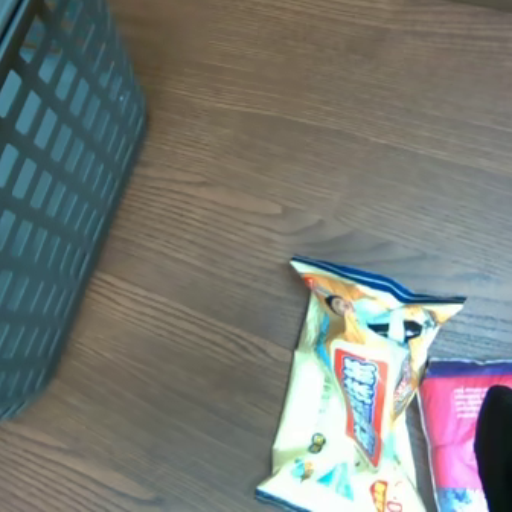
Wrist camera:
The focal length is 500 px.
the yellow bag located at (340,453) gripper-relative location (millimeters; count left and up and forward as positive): [-105, -252, +205]
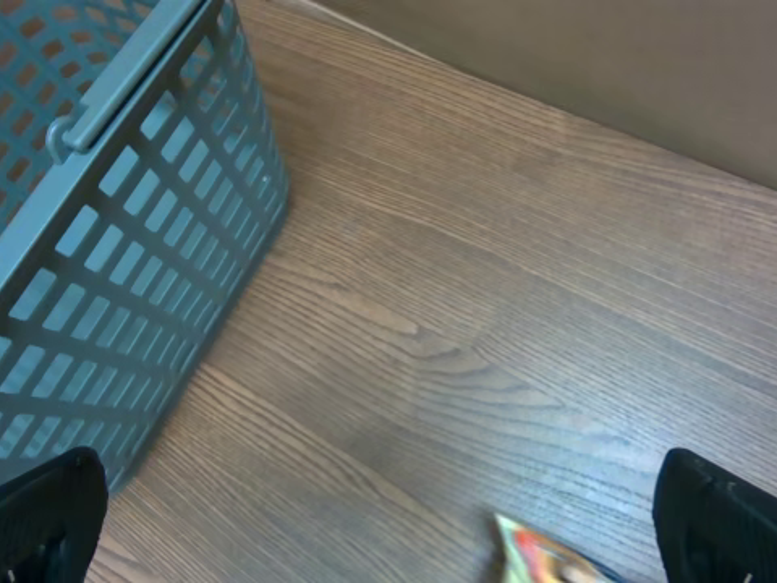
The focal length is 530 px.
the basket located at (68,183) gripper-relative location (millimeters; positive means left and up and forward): [+127, +17, +148]
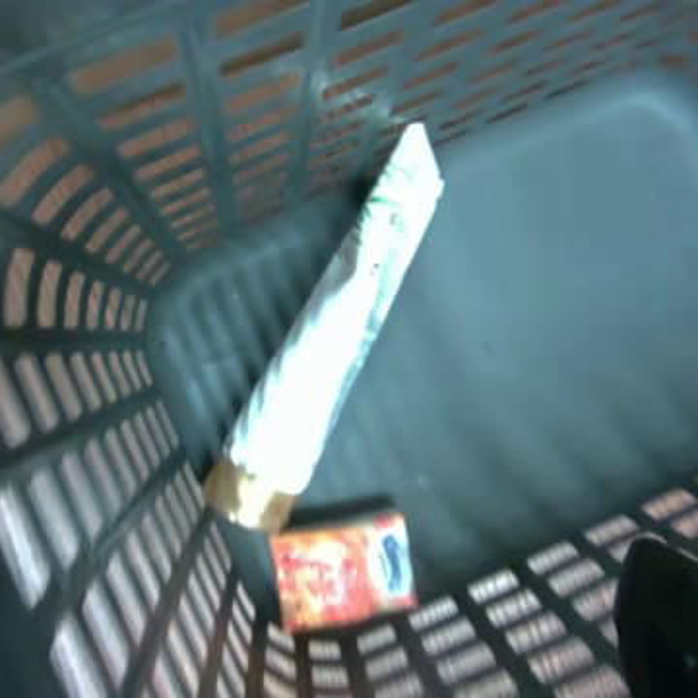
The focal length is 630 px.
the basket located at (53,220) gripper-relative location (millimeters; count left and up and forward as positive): [+72, +22, +126]
